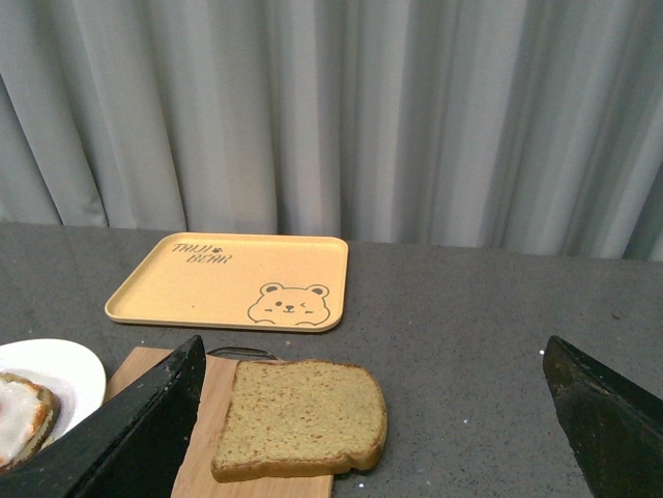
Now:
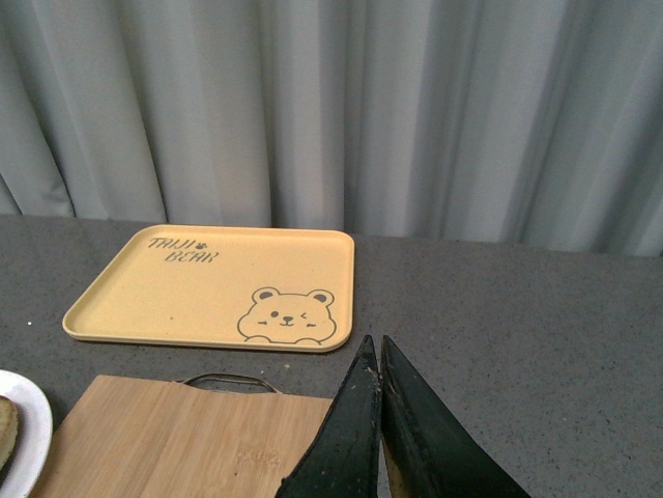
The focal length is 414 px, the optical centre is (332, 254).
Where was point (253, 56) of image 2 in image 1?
[262, 90]
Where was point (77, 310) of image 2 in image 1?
[116, 299]
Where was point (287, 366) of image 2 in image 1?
[288, 343]
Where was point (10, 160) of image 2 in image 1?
[57, 177]
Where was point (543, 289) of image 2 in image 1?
[509, 285]
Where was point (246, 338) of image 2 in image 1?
[254, 322]
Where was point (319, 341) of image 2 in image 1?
[315, 324]
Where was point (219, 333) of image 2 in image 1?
[232, 318]
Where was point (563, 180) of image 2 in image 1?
[529, 192]
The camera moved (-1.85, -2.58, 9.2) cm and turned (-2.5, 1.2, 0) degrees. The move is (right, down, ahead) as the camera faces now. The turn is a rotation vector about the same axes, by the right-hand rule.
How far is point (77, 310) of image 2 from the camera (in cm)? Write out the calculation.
Match in image 1: (116, 299)
Lens distortion: small
Corrected for the turn = (116, 299) rotated by (2.5, -1.2, 0) degrees = (106, 281)
Shift in x = 106 - 77 = 29 px
Pixels from centre = 106 - 332 = -226 px
Depth = (focal length · move right - pixels from centre · move ahead) / shift = (414 · (-1.85) - (-226) · 9.2) / 29 = (-765.9 - (-2079.2)) / 29 = 1313.3 / 29 = 45.3 cm
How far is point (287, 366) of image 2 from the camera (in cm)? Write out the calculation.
Match in image 1: (288, 343)
Lens distortion: small
Corrected for the turn = (288, 343) rotated by (2.5, -1.2, 0) degrees = (280, 324)
Shift in y = 324 - 366 = -42 px
Pixels from centre = 324 - 254 = 70 px
Depth = (focal length · move down - pixels from centre · move ahead) / shift = (414 · (-2.58) - 70 · 9.2) / (-42) = (-1068.12 - 644) / (-42) = -1712.12 / (-42) = 40.8 cm
